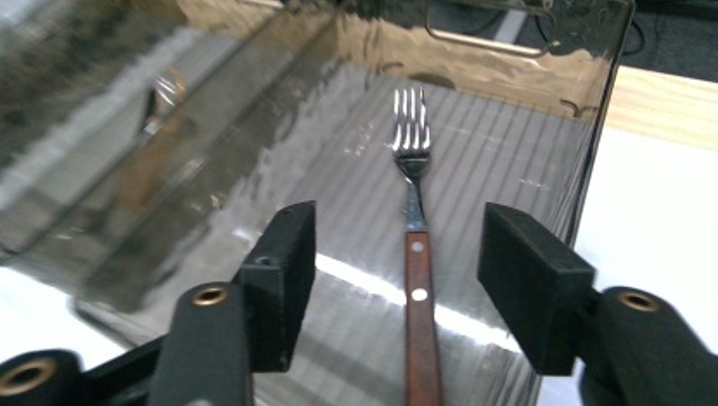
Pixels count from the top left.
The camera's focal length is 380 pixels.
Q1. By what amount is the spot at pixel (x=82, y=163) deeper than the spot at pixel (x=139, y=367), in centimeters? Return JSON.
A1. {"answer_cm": 22.1}

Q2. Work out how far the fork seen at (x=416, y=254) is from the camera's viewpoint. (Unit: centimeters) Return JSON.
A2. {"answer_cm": 20.0}

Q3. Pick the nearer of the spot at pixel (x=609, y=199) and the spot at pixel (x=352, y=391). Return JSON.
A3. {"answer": "spot at pixel (x=352, y=391)"}

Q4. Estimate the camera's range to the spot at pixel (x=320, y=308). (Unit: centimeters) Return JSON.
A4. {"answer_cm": 20.1}

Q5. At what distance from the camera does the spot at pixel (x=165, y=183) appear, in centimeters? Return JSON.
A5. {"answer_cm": 20.0}

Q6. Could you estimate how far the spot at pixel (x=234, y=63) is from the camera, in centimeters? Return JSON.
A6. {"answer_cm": 21.5}

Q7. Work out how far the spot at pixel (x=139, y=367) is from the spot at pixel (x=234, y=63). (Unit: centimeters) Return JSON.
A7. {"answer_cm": 18.9}

